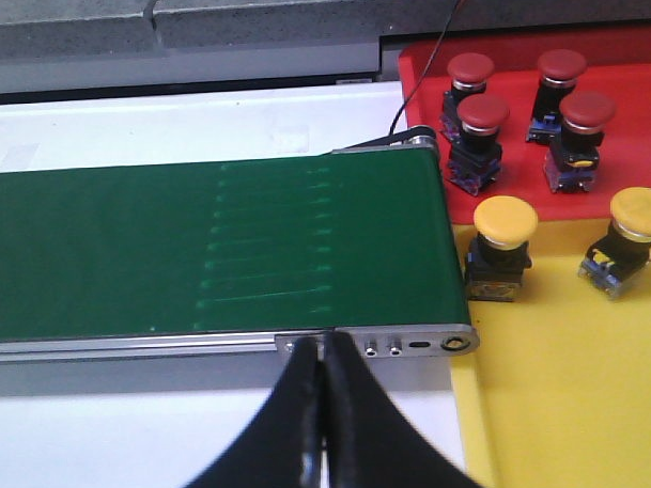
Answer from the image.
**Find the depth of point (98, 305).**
About 31.9 centimetres from the camera.

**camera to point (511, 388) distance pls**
It's about 33.5 centimetres away.

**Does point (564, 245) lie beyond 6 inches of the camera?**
Yes

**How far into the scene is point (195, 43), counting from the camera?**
Maybe 51.9 centimetres.

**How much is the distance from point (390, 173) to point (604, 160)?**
Straight line: 21.2 centimetres.

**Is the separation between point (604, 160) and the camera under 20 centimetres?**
No

